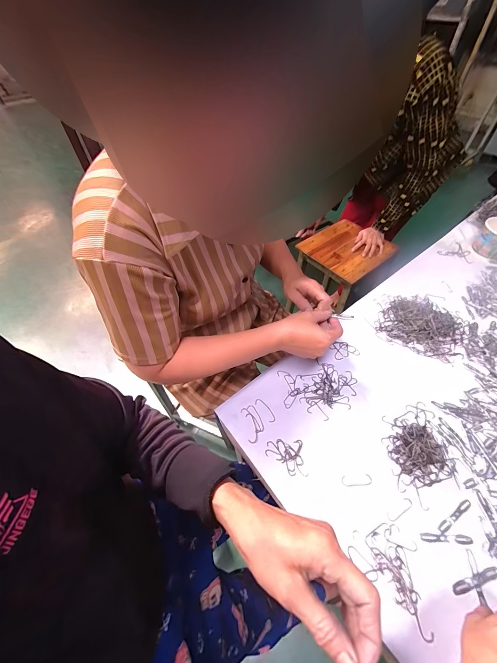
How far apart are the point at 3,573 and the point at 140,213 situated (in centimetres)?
31.0

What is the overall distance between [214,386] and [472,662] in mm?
459

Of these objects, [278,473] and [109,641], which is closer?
[109,641]

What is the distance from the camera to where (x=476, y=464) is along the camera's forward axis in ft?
1.37

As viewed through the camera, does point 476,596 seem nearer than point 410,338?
Yes

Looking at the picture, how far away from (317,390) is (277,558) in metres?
0.32

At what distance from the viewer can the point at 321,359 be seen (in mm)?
538

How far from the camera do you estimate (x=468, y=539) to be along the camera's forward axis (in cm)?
36.2

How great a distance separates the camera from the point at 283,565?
0.20 metres

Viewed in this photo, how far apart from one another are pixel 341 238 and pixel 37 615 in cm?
115.9

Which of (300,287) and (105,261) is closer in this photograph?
(105,261)

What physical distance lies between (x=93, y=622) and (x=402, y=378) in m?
0.54

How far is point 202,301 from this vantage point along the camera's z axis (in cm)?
41.8

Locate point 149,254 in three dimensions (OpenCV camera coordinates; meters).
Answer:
(-0.112, -0.086, 0.300)

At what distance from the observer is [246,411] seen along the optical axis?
0.48m

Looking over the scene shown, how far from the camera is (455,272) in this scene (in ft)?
2.01

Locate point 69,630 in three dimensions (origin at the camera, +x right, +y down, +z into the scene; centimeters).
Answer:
(-13.2, 22.0, 19.6)

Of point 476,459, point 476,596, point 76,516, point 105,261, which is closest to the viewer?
point 76,516

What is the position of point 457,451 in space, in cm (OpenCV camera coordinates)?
(33.7, 19.4, 42.9)

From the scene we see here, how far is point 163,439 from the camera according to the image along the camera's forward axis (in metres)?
0.32

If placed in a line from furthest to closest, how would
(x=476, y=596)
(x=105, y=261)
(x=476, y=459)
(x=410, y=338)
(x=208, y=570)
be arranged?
(x=410, y=338) > (x=208, y=570) > (x=476, y=459) > (x=476, y=596) > (x=105, y=261)

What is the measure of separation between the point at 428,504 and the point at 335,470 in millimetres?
135

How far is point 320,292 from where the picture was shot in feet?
1.56
